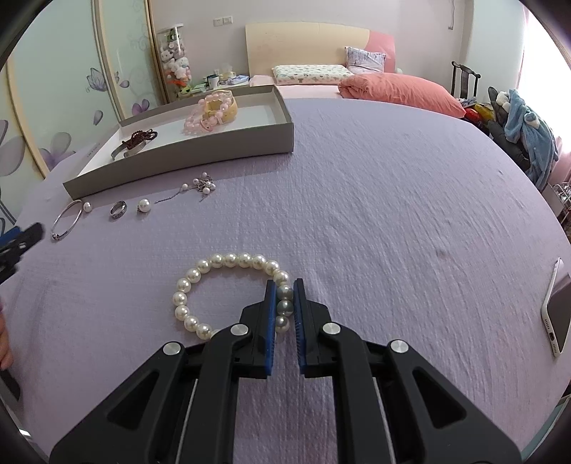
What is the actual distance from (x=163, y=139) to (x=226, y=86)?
1683 millimetres

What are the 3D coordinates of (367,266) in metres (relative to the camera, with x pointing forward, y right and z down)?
(0.138, 0.054, 0.023)

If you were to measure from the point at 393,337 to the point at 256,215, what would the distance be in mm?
130

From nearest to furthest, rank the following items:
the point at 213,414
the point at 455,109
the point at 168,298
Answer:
the point at 213,414
the point at 168,298
the point at 455,109

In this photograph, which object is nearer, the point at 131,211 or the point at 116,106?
the point at 131,211

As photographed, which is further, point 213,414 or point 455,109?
point 455,109

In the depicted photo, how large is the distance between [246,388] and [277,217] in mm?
121

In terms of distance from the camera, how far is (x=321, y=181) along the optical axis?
0.638 feet

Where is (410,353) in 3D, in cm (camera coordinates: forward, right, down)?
(6.0, 4.4, 4.3)

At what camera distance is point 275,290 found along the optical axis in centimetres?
11.5

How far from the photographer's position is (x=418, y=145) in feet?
0.817

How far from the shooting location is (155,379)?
0.051 metres

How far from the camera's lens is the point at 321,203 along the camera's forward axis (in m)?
0.177

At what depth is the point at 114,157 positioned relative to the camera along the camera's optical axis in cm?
26.5

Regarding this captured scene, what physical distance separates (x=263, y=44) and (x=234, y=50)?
0.283 metres

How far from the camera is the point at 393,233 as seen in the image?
155mm

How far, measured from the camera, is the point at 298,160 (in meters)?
0.218

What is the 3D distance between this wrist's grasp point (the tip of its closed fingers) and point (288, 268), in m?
0.017

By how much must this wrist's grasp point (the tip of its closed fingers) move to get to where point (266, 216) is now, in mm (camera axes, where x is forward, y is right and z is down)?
(40, -16, -49)

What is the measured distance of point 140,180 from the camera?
0.215 m

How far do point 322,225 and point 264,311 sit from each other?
0.290 ft

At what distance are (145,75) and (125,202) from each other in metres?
1.999

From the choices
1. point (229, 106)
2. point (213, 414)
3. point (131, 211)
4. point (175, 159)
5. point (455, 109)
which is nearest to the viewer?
point (213, 414)

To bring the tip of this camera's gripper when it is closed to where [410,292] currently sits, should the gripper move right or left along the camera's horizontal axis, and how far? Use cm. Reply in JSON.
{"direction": "right", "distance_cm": 8.1}

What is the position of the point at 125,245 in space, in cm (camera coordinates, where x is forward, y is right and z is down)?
(15.6, -13.9, 1.2)

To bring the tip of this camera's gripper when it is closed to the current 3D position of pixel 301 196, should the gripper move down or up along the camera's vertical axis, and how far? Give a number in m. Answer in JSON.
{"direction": "up", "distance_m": 0.066}

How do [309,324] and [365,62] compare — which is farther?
[365,62]
